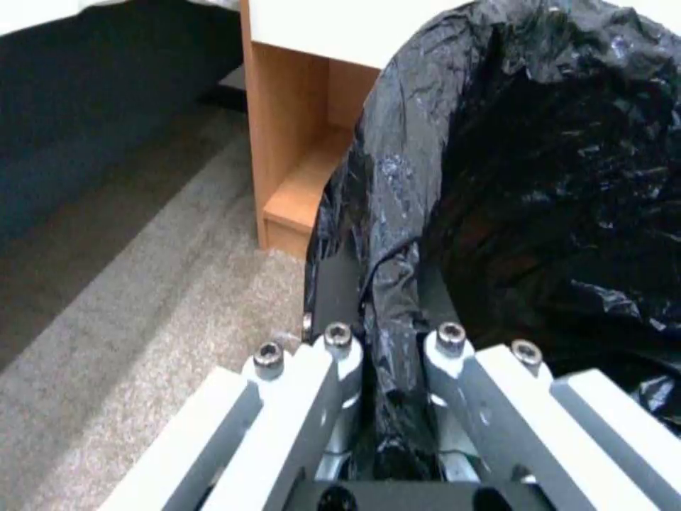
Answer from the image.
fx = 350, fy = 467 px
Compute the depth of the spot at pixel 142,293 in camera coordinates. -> around 0.556 m
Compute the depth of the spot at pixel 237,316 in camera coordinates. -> around 0.539 m
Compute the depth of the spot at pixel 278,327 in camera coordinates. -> around 0.532 m
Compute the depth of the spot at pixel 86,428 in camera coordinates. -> around 0.424 m
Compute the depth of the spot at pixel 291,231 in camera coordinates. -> around 0.598 m
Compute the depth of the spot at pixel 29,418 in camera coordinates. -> around 0.427 m
